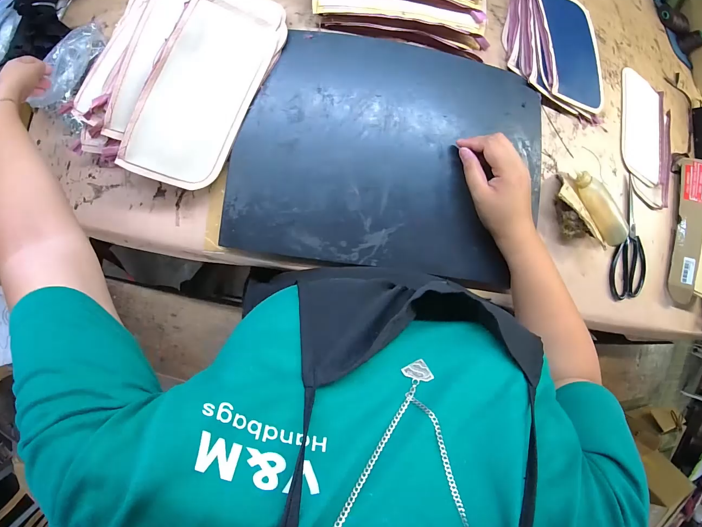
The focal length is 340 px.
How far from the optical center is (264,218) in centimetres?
37.9

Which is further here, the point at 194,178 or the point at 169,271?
the point at 169,271

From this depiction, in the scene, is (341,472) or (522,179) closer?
(341,472)

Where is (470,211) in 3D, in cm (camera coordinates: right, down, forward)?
(15.3, -6.4, 40.5)

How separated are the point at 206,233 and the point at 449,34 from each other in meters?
0.430

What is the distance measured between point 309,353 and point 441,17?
0.419m

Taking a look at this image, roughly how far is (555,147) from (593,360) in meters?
0.303

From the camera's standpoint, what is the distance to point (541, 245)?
348 millimetres

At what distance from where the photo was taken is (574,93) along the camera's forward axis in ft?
1.221

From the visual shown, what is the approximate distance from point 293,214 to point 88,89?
34.7 centimetres

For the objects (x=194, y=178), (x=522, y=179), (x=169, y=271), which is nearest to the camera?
(x=522, y=179)

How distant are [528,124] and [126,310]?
0.808 meters

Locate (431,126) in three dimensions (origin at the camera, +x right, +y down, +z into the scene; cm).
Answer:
(10.1, -16.7, 37.9)

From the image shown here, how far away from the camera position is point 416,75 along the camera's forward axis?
37.1 cm

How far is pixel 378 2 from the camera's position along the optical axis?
0.335m

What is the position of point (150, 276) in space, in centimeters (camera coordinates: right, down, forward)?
(-76.3, 5.6, 111.5)

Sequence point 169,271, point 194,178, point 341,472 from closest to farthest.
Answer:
point 341,472
point 194,178
point 169,271

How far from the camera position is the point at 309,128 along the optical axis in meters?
0.373

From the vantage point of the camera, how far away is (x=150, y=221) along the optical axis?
395 mm

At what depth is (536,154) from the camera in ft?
1.270

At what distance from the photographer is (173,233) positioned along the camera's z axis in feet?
1.307

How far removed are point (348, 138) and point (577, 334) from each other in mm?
352
